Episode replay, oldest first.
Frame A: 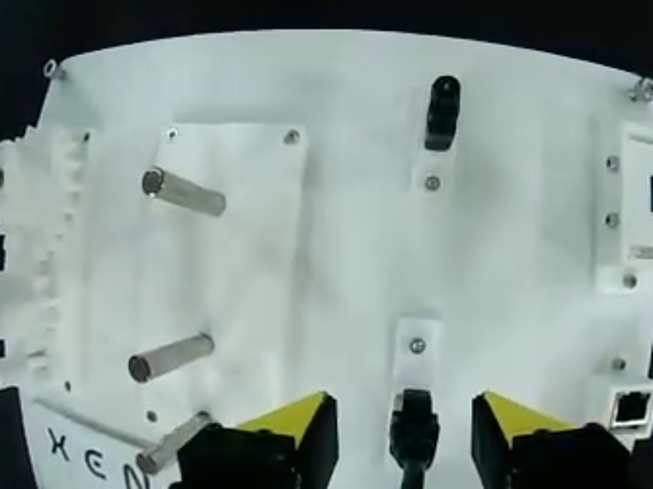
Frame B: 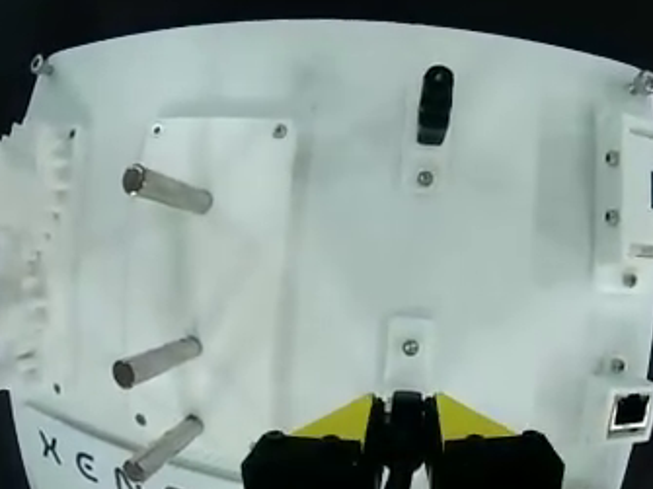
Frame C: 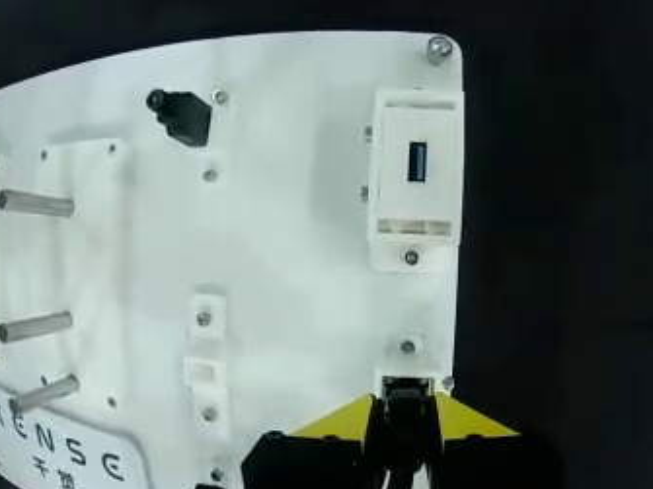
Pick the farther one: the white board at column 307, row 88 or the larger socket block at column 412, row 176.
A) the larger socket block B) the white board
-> B
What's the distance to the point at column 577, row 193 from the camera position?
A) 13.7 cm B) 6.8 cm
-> A
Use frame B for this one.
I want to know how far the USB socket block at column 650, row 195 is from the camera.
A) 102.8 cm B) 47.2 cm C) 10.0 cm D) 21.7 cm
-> C
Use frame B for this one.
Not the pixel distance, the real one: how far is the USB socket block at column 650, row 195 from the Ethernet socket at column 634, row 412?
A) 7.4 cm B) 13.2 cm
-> A
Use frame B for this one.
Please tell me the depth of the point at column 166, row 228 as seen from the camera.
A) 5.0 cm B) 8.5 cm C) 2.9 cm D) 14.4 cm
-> D
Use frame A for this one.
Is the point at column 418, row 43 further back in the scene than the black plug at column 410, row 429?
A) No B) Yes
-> B
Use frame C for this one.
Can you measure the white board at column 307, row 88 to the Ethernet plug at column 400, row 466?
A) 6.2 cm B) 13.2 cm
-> B
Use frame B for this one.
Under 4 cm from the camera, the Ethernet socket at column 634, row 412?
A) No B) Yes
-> A
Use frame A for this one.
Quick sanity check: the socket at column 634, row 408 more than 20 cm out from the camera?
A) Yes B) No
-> B
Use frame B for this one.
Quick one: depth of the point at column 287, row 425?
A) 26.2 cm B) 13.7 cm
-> B
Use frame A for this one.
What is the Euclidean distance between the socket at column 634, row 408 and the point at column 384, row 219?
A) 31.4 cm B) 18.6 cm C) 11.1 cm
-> C
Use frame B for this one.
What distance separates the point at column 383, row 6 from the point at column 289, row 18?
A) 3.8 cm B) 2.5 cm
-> A
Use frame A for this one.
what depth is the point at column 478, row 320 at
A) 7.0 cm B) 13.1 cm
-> B
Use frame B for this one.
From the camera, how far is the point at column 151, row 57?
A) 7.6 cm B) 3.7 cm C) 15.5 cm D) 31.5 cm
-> C
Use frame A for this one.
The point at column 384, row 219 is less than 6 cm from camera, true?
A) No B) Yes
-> A
